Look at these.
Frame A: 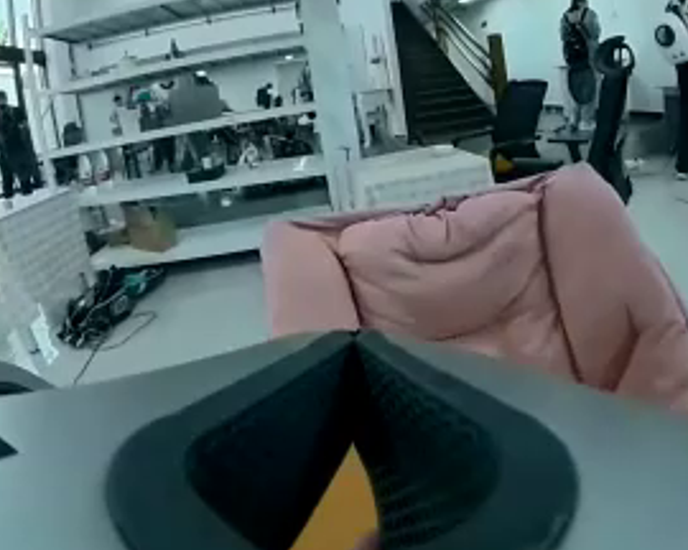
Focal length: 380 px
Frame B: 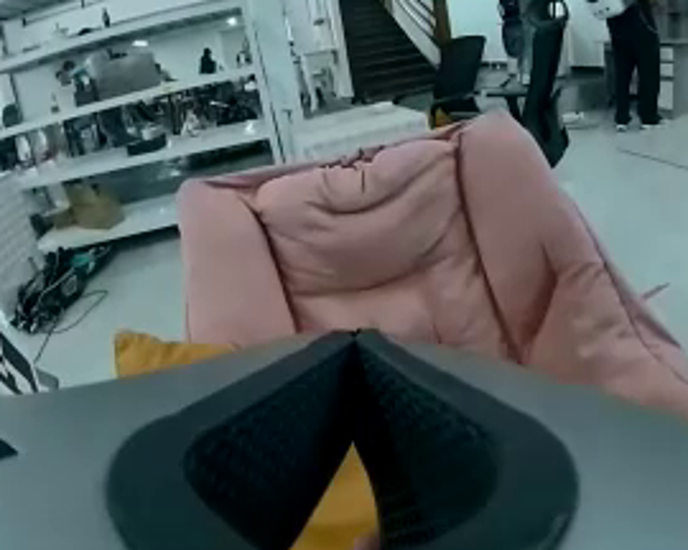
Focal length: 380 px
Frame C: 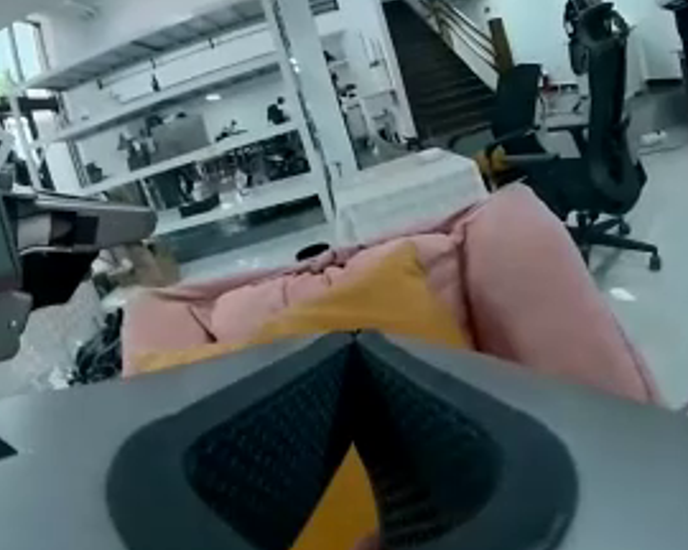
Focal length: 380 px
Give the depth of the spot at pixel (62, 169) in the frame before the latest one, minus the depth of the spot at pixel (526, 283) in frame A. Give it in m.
1.62m.
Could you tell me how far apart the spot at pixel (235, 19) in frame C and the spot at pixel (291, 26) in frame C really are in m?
0.40m.
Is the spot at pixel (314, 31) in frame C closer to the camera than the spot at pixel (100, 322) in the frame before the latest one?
Nope.
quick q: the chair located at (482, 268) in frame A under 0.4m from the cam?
Nope.
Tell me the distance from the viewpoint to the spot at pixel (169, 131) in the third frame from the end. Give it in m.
2.19m.
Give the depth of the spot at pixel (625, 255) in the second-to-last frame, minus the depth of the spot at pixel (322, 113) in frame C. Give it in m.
-0.90m.
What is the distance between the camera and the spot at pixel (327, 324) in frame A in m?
0.59m.
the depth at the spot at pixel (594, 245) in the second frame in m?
0.55m.
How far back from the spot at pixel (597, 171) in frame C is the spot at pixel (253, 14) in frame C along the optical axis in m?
0.88m.
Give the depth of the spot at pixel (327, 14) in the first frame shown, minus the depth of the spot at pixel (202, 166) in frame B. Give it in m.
-0.71m.
